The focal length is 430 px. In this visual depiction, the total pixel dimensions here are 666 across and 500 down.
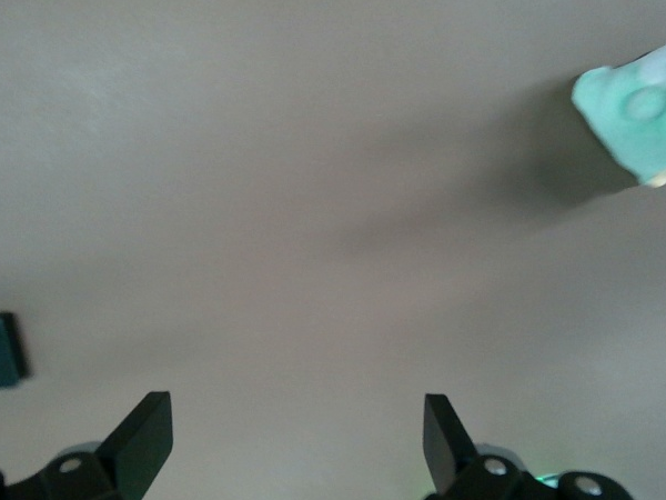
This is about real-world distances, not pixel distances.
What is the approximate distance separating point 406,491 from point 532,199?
0.408m

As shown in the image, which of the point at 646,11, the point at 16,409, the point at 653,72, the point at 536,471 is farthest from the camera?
the point at 536,471

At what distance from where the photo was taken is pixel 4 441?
48.7 cm

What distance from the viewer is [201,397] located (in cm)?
48.9

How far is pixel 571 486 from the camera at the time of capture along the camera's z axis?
9.7 cm

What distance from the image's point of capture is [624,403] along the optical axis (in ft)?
1.796

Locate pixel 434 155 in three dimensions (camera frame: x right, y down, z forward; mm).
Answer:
(99, -93, 419)

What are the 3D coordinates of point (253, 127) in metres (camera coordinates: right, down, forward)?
(-0.073, -0.113, 0.395)

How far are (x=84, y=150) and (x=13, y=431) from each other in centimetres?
34.1

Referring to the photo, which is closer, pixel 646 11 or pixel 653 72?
pixel 653 72

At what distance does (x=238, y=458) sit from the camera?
0.524 meters

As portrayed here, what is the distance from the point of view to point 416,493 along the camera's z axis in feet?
1.870

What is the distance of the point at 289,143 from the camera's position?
40.3 centimetres

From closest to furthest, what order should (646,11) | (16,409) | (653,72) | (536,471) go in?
1. (653,72)
2. (646,11)
3. (16,409)
4. (536,471)

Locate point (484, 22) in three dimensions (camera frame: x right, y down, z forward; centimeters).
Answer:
(13.6, -20.4, 38.2)

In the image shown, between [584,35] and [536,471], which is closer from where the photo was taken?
[584,35]

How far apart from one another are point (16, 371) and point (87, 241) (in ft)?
0.546

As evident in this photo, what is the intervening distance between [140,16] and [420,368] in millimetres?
451

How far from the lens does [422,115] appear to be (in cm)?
40.5

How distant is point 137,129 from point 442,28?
29.0 cm

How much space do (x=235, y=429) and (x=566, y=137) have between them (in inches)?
19.02

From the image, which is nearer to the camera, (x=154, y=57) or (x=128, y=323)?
(x=154, y=57)

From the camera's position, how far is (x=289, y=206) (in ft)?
1.389
